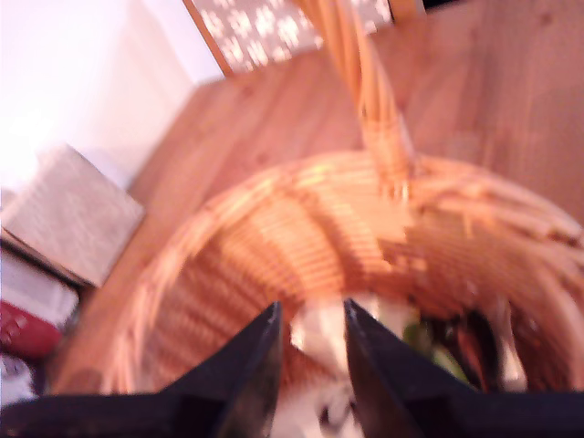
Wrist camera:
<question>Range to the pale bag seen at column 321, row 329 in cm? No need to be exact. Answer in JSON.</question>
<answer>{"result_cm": 22}</answer>
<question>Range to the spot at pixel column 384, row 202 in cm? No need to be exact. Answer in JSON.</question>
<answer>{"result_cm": 19}</answer>
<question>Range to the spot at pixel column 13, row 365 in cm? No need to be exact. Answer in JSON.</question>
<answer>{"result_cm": 41}</answer>
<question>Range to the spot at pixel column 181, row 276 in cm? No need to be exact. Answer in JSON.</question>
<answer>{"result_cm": 22}</answer>
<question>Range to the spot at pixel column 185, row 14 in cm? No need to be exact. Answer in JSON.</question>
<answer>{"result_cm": 63}</answer>
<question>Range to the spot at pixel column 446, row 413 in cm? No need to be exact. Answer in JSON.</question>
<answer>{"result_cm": 6}</answer>
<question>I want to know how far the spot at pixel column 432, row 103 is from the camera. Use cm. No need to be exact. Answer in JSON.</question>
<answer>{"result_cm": 37}</answer>
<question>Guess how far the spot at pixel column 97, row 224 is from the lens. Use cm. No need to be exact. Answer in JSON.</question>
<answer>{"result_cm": 48}</answer>
